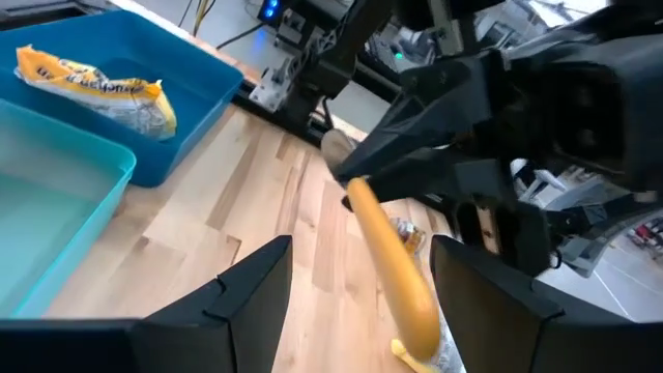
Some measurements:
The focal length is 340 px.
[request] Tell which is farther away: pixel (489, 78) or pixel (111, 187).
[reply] pixel (111, 187)
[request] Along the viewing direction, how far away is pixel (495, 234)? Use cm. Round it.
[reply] approx. 20 centimetres
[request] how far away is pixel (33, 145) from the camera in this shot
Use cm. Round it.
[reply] approx. 27 centimetres
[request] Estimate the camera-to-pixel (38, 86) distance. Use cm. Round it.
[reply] approx. 28 centimetres
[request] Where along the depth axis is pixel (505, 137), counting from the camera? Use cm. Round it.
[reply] approx. 17 centimetres
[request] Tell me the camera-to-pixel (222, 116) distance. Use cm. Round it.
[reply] approx. 53 centimetres
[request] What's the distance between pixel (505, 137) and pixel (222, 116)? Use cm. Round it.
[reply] approx. 45 centimetres
